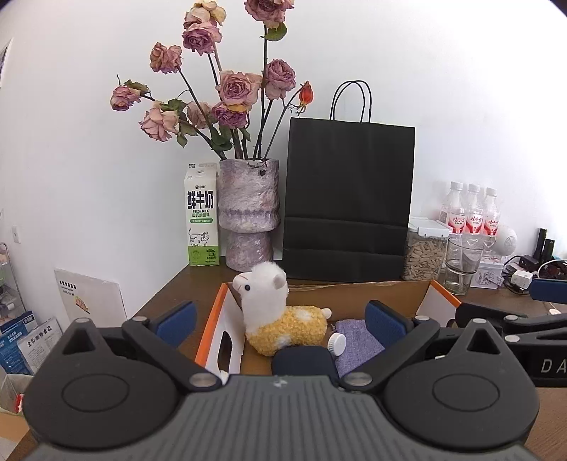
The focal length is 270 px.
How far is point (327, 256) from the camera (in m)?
0.53
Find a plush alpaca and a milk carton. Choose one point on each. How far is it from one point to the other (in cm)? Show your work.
Plush alpaca: pixel (274, 325), depth ≈ 30.1 cm
Milk carton: pixel (199, 179), depth ≈ 54.3 cm
Offset across the image ≈ 28.3 cm
Depth offset = 54.3 − 30.1 = 24.2 cm
Total distance = √(offset across the image² + depth offset²) = √(28.3² + 24.2²) = 37.2 cm
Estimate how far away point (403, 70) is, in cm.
49.5
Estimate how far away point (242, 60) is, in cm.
53.9
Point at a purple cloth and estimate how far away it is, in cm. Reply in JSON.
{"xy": [363, 346], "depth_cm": 31.3}
